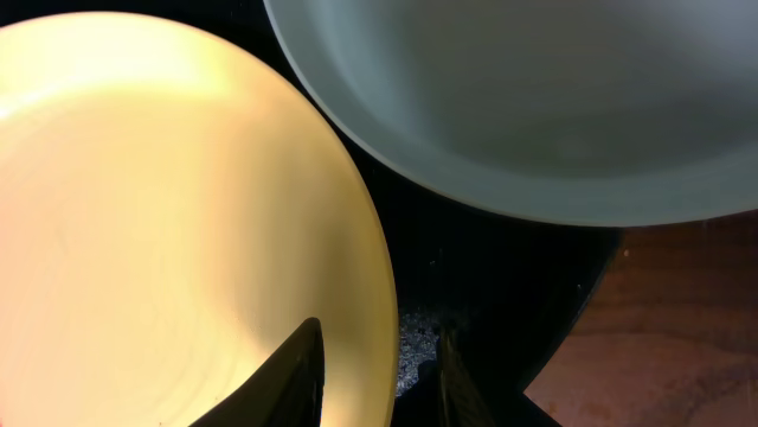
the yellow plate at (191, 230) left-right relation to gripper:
left
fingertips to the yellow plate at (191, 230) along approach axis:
36 mm
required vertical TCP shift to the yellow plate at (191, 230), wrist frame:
up: 15 mm
